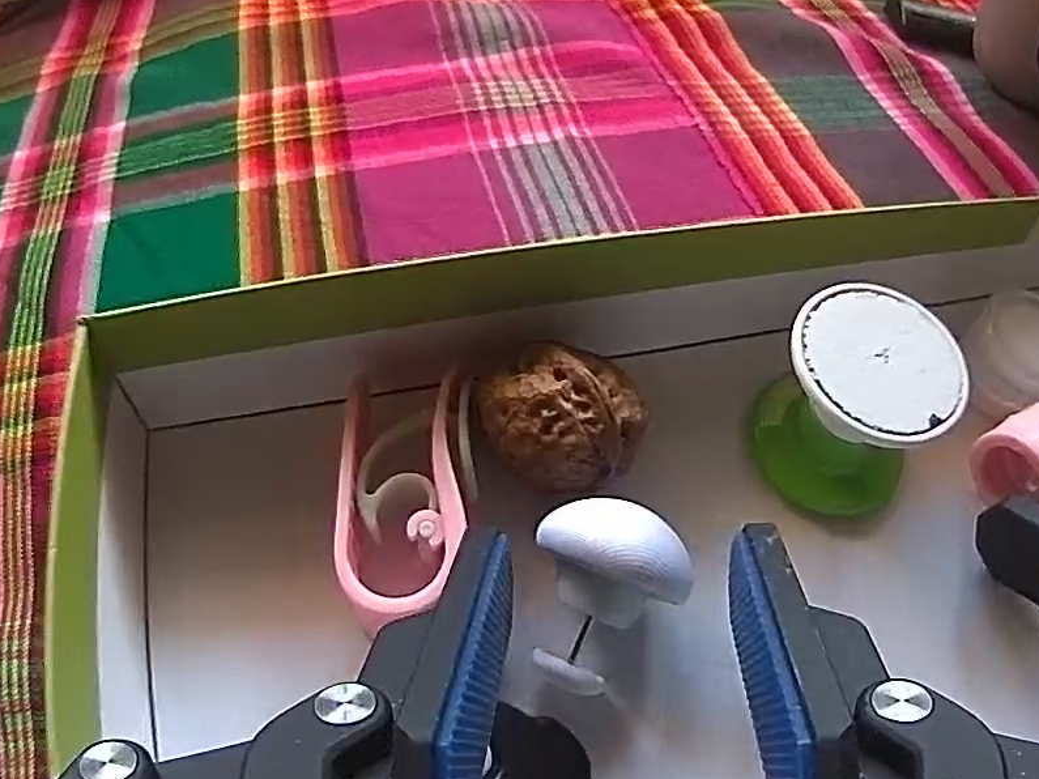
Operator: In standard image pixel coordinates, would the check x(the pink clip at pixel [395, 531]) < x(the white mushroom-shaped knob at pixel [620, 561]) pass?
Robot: Yes.
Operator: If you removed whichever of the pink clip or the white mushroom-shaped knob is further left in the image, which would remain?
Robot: The white mushroom-shaped knob.
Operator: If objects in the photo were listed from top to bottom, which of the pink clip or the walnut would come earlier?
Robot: The walnut.
